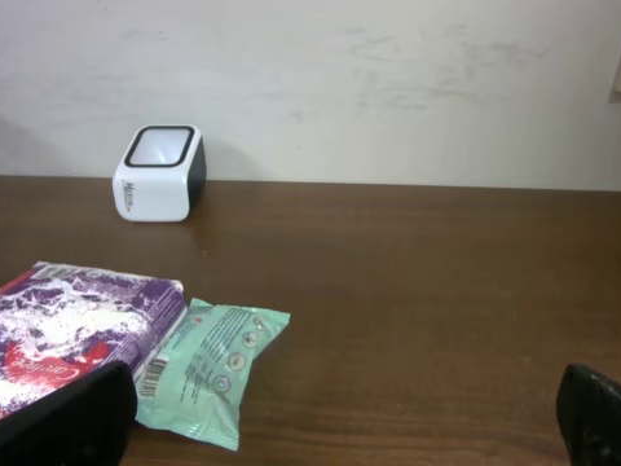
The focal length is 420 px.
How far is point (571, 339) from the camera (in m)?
0.350
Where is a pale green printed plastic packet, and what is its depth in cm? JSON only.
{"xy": [194, 377], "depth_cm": 26.0}
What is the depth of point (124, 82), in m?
0.570
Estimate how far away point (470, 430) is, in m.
0.277
